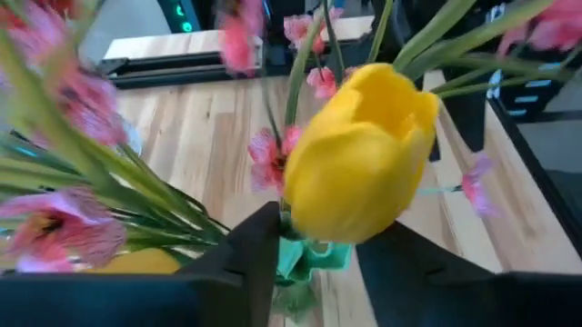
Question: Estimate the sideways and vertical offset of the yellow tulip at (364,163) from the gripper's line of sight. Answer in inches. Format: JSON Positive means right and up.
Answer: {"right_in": 0.2, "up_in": 1.3}

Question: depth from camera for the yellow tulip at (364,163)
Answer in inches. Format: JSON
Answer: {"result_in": 2.6}

